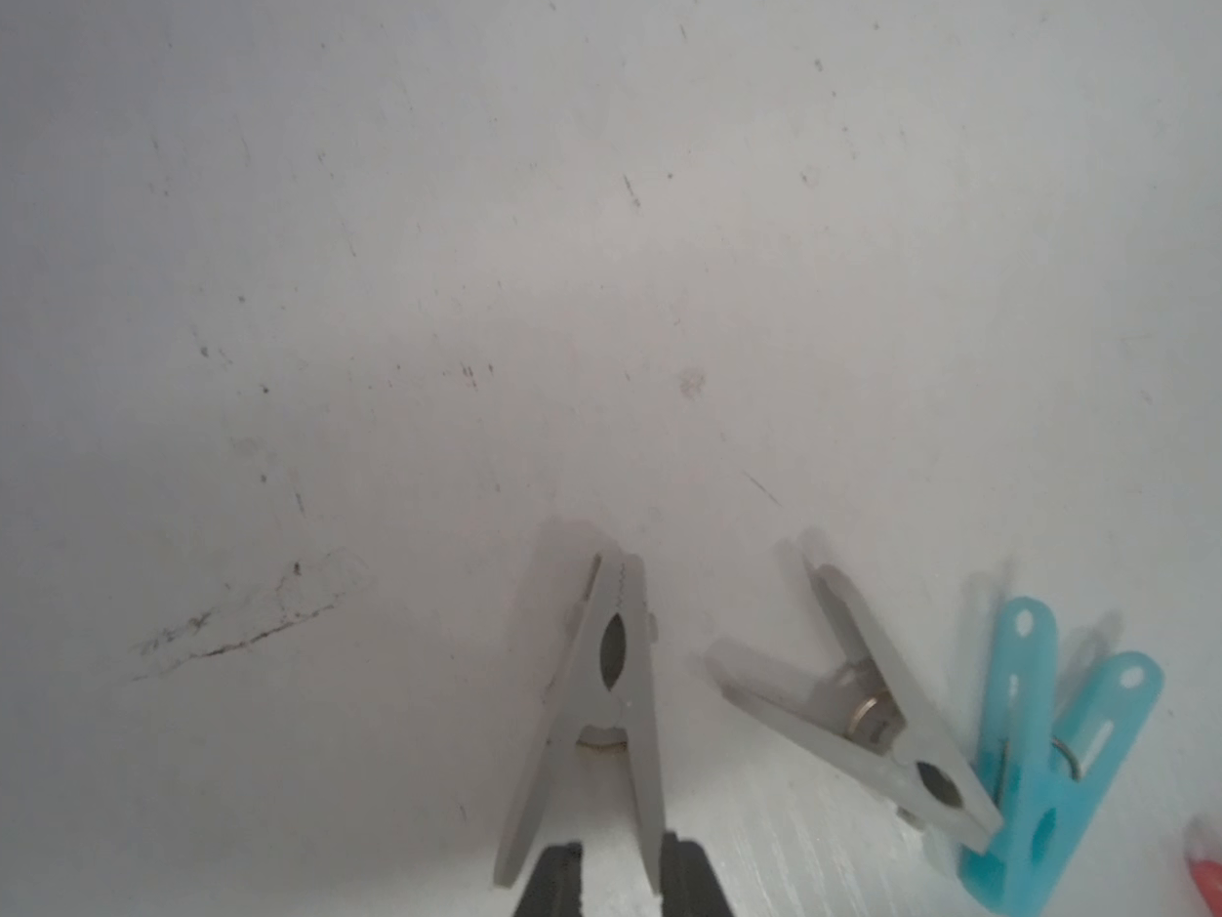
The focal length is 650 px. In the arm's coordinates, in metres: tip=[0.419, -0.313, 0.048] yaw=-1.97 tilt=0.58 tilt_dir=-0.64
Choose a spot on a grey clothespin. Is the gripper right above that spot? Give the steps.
Grey clothespin: at (601, 702)
Where the gripper would land: (564, 788)
Gap right in the image ≈ 0.007 m
Gap up in the image ≈ 0.014 m
Image right, in the arm's axes = (cos(yaw), sin(yaw)) = (cos(-1.97), sin(-1.97)) = (-0.389, -0.921)
Image up, in the arm's axes = (-sin(yaw), cos(yaw)) = (0.921, -0.389)
Move = gap right × image right + gap up × image up = 0.007 × (-0.389, -0.921) + 0.014 × (0.921, -0.389) = (0.010, -0.012) m
Goal = tip + move = (0.419, -0.313) + (0.010, -0.012) = (0.429, -0.325) m
Length of the move = √(0.010² + (-0.012)²) = 0.016 m
Lined up (within 0.02 m)? 0.016 < 0.02, so yes
